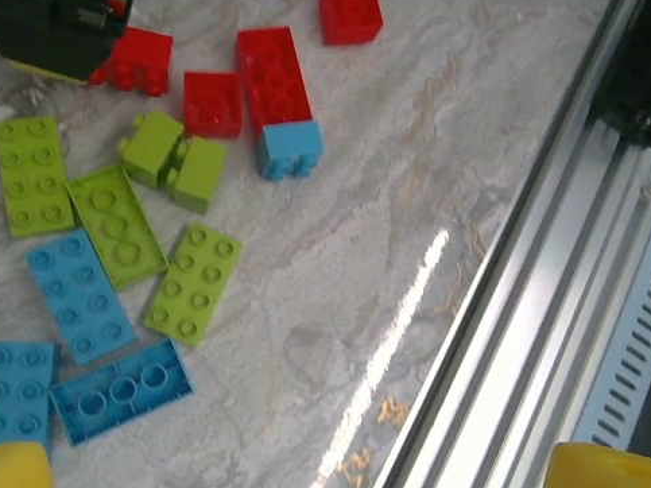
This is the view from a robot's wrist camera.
Depth check: which is nearer the camera, the spot at (193, 376) or the spot at (473, 332)?
Answer: The spot at (193, 376).
How far is the spot at (475, 297) away from the spot at (465, 479)?
Answer: 111 mm.
how much farther is the spot at (475, 297) compared to the spot at (140, 198)
Answer: 48 mm.
Length of the straight line joining the spot at (140, 198) and the spot at (305, 283)?
Answer: 106 mm.
